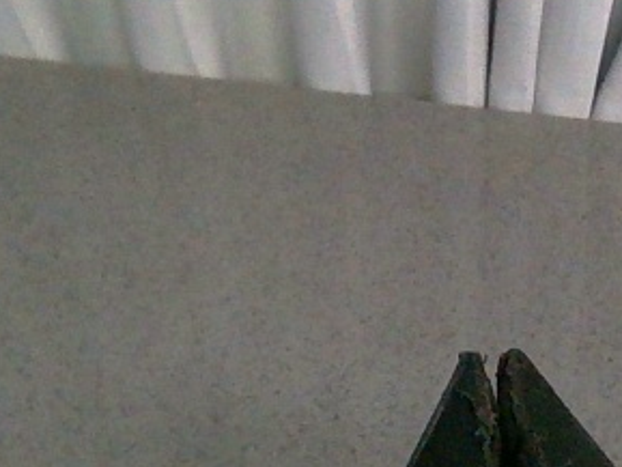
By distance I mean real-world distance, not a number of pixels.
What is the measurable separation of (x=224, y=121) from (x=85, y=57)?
182 millimetres

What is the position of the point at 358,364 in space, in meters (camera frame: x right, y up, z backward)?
(0.023, -0.062, -0.414)

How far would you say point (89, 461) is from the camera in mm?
387

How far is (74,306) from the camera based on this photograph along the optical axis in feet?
1.545

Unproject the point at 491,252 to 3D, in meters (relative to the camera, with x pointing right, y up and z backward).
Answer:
(0.101, -0.011, -0.470)

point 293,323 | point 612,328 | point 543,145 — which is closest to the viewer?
point 612,328

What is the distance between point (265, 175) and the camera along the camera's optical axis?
0.556 meters

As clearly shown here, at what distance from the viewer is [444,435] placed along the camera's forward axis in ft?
0.268

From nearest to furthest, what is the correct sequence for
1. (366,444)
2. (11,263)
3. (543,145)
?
(366,444) → (11,263) → (543,145)

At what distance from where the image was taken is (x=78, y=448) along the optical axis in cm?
39.4

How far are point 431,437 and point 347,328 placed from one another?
35.5cm

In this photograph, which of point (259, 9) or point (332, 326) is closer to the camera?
point (332, 326)

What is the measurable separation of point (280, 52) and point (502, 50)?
0.183m

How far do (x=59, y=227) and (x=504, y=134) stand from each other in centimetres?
28.8

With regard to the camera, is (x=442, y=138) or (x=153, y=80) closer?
(x=442, y=138)

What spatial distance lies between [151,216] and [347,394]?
0.193 metres

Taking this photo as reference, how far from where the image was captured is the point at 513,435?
8.3 cm

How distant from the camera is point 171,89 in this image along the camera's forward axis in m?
0.667

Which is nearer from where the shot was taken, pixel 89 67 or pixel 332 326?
pixel 332 326

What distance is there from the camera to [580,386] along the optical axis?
1.267ft

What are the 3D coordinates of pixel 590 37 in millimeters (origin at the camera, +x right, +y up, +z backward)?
(177, 124, -521)

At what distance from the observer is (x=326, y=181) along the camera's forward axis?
0.545 metres
